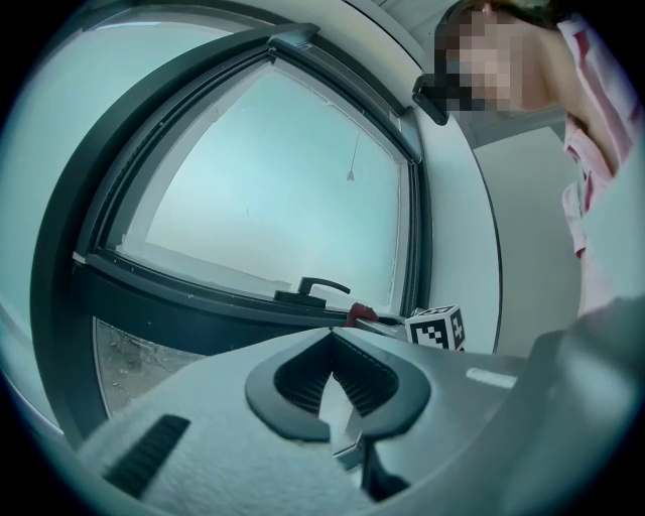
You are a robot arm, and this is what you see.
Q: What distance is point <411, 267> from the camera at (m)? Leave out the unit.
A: 0.524
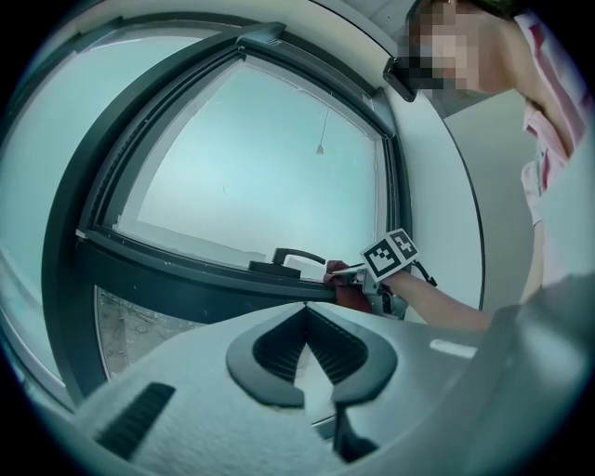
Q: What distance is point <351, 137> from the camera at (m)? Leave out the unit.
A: 0.537
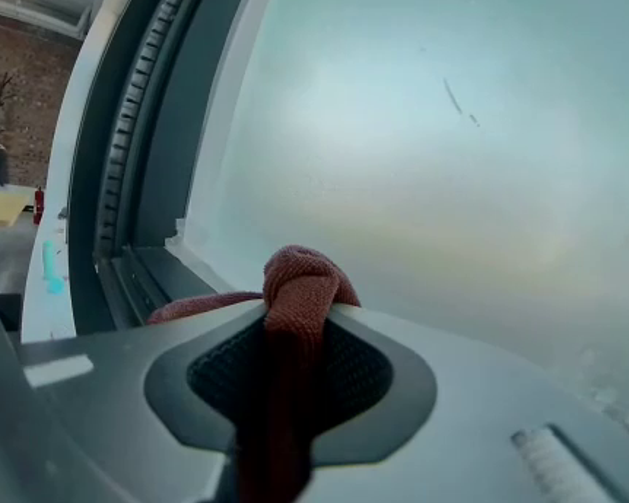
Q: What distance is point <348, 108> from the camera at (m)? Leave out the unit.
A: 0.113
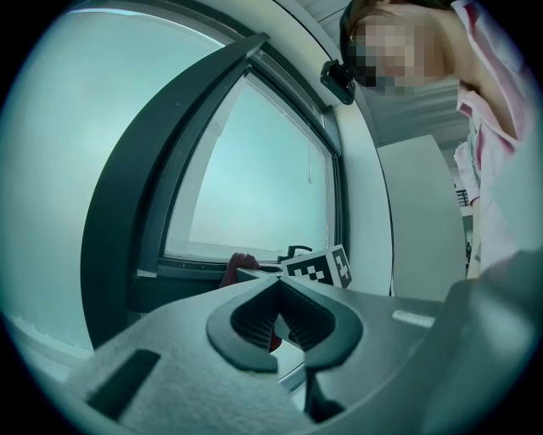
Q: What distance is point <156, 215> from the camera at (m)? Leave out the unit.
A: 0.163
